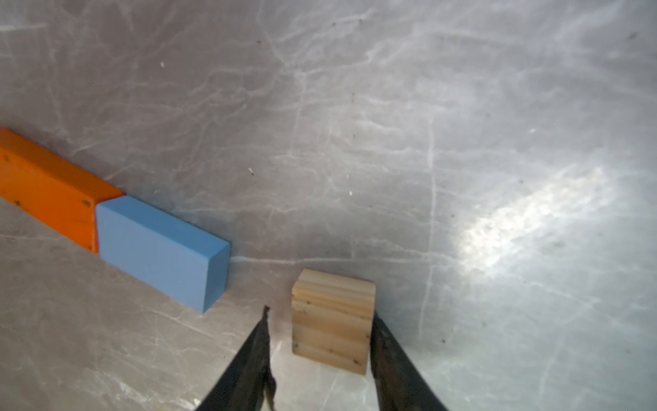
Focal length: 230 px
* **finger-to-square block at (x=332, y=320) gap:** 15 millimetres
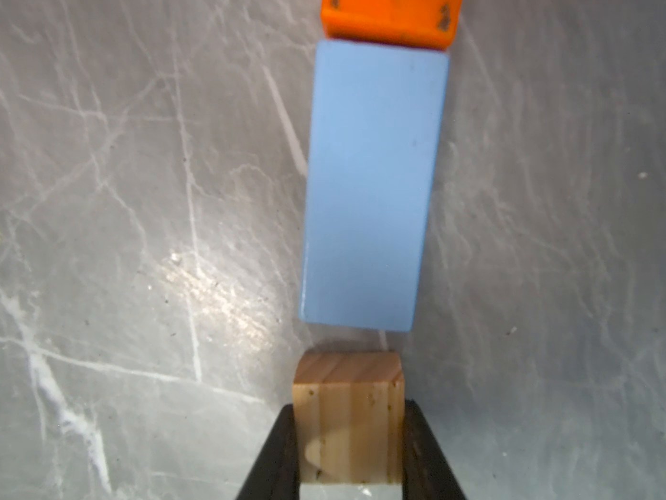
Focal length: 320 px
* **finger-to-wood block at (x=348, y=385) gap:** 18 millimetres
